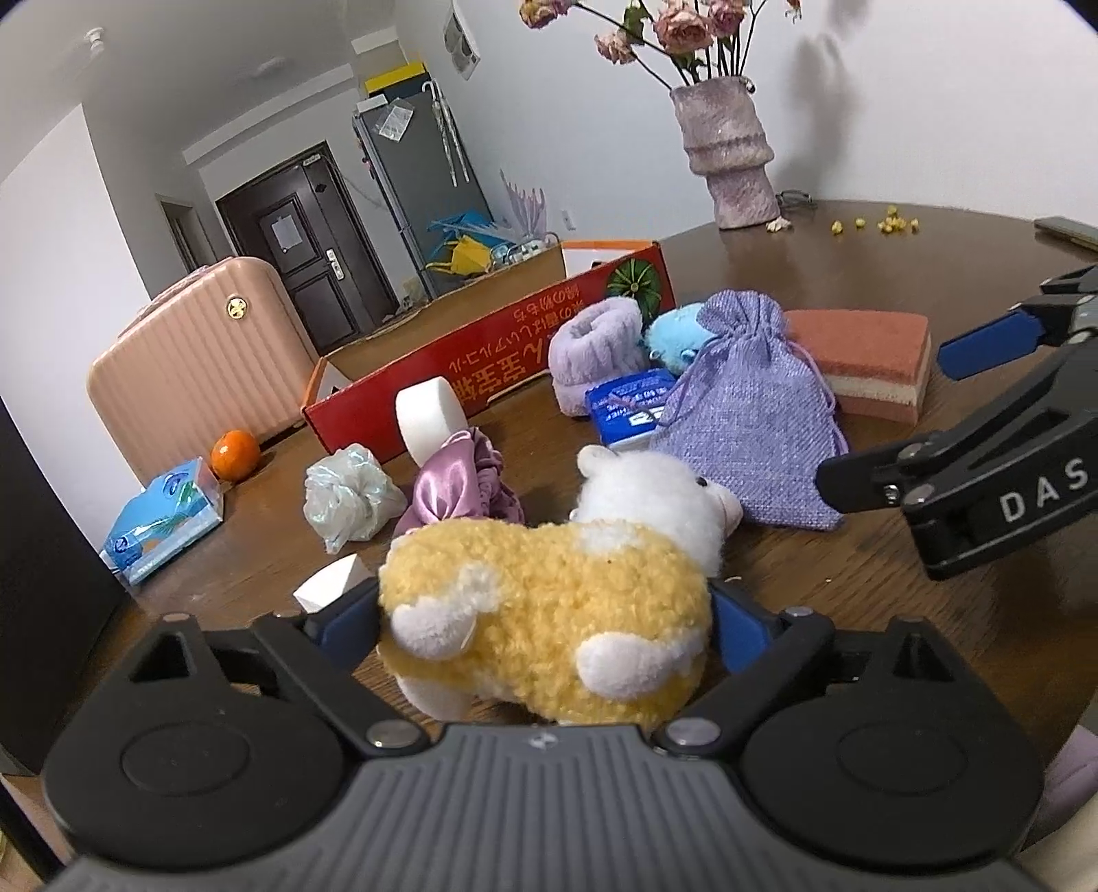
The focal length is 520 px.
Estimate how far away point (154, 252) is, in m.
2.179
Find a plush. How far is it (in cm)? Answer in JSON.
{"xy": [585, 621], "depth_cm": 11.6}
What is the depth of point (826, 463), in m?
0.143
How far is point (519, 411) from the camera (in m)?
0.379
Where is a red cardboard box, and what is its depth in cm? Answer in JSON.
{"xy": [486, 335], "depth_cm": 38.4}
